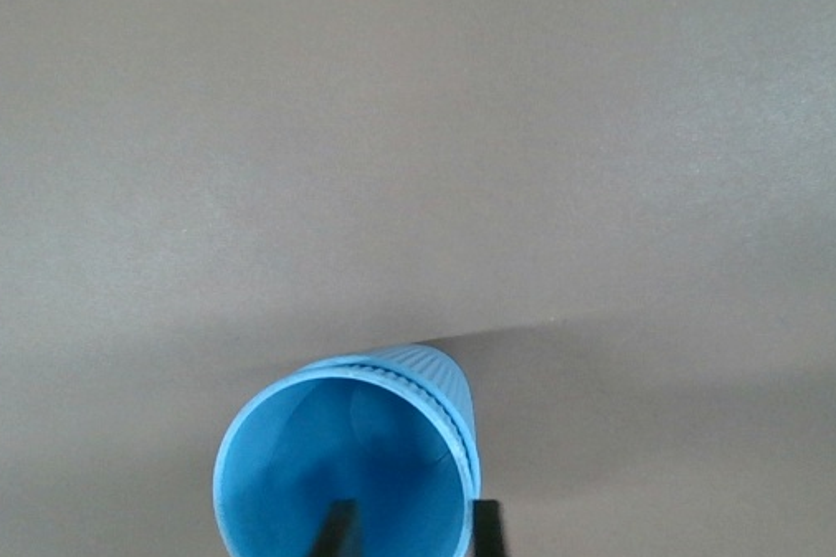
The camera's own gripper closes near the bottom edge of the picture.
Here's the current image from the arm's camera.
the cups @ (344, 481) horizontal side vs hand ... left
end effector approach offset of the cups @ (344, 481) ... 4.0 inches
